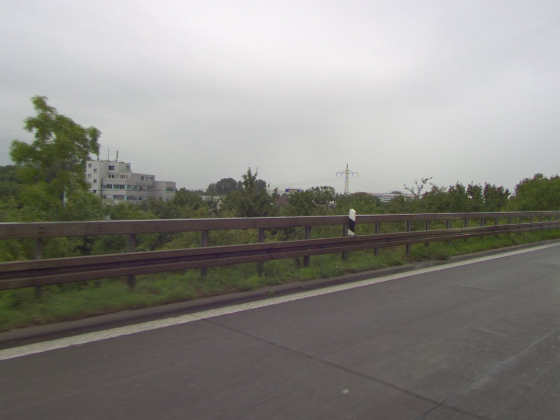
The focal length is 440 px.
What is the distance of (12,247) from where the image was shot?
7793 millimetres

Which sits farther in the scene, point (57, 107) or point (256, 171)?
point (256, 171)

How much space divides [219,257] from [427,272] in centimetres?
481

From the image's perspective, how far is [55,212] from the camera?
28.2ft

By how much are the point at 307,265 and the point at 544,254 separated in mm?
8098

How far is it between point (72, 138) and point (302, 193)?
33.5 metres

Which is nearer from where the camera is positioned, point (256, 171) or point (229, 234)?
point (229, 234)

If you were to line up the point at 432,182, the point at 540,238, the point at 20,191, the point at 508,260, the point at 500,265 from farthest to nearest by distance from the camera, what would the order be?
the point at 432,182 → the point at 540,238 → the point at 508,260 → the point at 500,265 → the point at 20,191

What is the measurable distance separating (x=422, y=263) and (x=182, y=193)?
34.4 meters

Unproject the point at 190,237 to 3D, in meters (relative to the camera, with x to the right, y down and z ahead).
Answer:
(-2.55, 0.74, 12.18)

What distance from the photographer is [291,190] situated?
43132 mm

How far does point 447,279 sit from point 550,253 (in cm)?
653

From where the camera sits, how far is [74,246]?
8237mm

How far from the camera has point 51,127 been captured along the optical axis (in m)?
9.10

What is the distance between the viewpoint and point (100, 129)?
1015cm

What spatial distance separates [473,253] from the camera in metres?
12.9

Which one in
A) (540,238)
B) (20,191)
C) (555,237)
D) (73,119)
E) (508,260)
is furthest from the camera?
(555,237)

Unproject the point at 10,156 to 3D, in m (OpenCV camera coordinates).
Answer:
(-5.70, -1.09, 8.72)

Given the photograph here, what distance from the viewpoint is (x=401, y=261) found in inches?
410

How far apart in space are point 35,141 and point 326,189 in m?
36.8

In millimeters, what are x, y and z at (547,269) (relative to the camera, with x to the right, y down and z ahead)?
(5897, 1253, 10496)

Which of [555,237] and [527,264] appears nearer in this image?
[527,264]

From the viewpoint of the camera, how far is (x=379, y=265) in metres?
9.69
